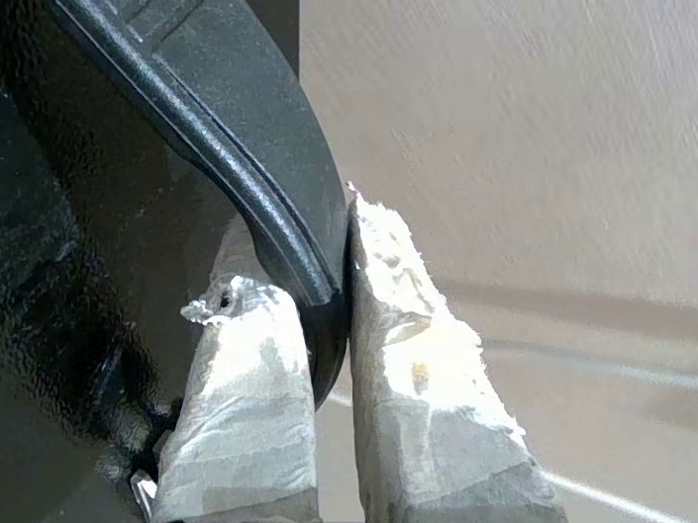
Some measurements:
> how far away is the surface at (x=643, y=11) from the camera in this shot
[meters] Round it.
About 0.27 m from the camera.
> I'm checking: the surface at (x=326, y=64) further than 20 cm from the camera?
yes
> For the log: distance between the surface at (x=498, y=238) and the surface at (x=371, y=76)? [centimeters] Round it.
Around 14 cm.
